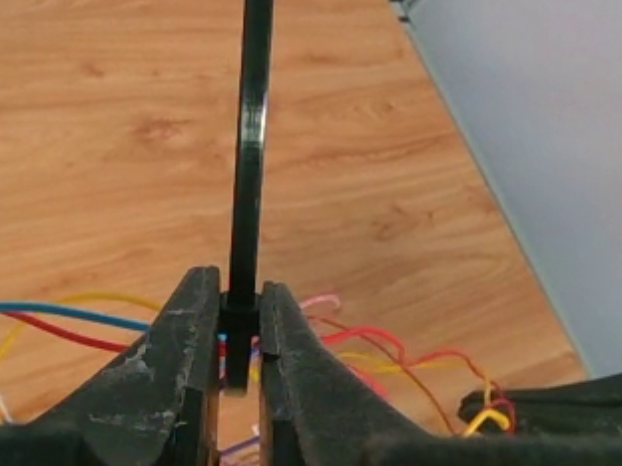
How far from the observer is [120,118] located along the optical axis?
616 mm

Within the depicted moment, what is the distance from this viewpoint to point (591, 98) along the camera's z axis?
0.82 metres

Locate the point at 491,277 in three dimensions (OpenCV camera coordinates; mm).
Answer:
(174, 43, 782)

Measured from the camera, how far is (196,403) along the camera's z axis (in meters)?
0.09

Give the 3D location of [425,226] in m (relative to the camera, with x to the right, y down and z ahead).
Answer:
(0.108, -0.007, 0.762)

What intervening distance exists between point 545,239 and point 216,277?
0.79 m

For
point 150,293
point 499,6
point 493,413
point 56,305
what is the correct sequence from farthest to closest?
point 499,6, point 150,293, point 56,305, point 493,413

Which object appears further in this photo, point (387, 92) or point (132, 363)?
point (387, 92)

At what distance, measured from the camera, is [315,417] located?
83mm

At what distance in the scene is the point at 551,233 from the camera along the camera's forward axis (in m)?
0.88

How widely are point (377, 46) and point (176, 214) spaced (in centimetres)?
35.0

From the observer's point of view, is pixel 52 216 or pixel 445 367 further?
pixel 445 367

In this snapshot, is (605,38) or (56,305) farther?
(605,38)

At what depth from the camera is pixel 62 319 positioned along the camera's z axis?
51.8cm

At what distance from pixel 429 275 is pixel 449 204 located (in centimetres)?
9.6

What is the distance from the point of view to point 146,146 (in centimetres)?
61.9

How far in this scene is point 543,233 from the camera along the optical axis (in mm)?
886

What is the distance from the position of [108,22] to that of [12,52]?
0.10 meters

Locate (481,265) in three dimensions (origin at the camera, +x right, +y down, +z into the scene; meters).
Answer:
(0.165, 0.031, 0.782)

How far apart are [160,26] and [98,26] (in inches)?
2.40

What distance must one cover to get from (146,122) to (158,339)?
0.54 metres

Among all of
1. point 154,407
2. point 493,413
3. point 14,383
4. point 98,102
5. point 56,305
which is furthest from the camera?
point 98,102

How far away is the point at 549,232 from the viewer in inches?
34.62
